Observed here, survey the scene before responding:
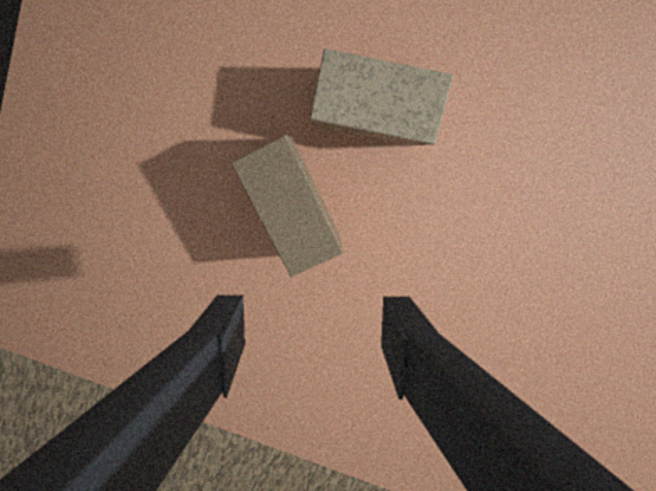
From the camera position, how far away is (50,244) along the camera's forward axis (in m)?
0.273

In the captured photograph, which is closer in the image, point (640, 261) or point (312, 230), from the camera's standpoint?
point (312, 230)

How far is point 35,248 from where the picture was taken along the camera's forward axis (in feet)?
0.898

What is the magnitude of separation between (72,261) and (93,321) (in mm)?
57

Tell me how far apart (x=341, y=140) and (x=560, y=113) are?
0.166 m

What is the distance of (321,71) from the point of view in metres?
0.195

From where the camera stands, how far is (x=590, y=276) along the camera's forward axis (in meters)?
0.289

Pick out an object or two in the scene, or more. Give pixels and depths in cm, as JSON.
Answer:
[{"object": "box", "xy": [289, 205], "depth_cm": 21.5}]

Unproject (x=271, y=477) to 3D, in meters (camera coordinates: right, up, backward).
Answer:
(-0.233, -0.914, -1.401)

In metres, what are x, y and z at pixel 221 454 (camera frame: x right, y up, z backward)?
(-0.428, -0.815, -1.368)

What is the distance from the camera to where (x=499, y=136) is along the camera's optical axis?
0.840 feet

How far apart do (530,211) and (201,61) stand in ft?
0.933

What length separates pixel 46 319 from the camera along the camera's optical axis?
0.292 m

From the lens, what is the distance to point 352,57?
19.4 centimetres

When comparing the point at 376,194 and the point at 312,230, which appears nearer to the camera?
the point at 312,230

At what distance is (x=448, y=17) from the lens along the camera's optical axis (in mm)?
231

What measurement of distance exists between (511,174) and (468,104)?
0.212 ft
